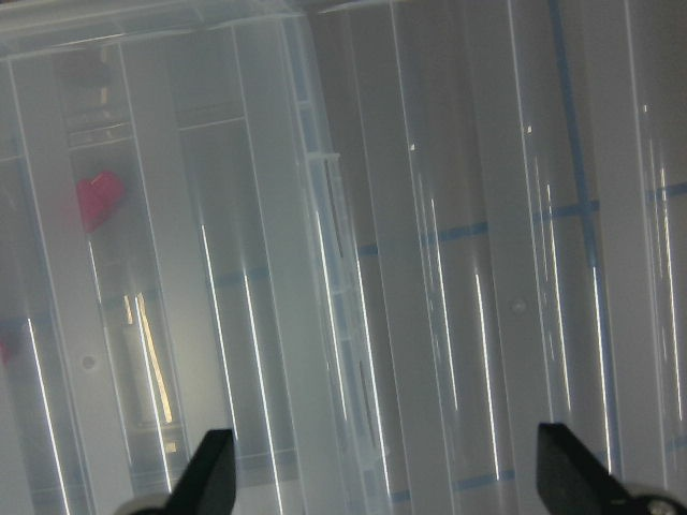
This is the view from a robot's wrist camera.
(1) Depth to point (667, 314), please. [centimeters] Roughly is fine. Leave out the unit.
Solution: 47
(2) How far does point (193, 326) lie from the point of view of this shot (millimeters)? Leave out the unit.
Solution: 457
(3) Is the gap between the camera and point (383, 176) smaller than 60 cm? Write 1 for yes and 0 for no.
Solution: 1
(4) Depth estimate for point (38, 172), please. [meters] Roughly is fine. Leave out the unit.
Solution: 0.44
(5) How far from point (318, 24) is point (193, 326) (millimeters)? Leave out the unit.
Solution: 292
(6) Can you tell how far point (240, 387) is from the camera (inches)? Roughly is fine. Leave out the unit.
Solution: 18
